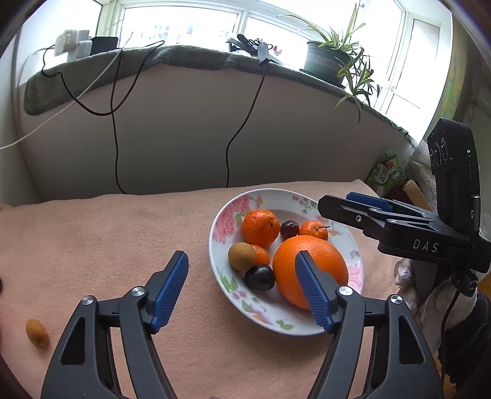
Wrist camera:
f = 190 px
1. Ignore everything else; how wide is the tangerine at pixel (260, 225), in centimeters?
Around 4 cm, I'd say.
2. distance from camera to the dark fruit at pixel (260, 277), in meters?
Somewhere near 0.16 m.
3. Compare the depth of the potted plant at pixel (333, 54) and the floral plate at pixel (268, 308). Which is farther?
Looks like the potted plant.
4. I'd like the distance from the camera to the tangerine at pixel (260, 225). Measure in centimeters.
It's roughly 19 cm from the lens.
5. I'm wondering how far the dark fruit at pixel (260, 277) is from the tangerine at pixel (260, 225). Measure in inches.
My estimate is 2 in.
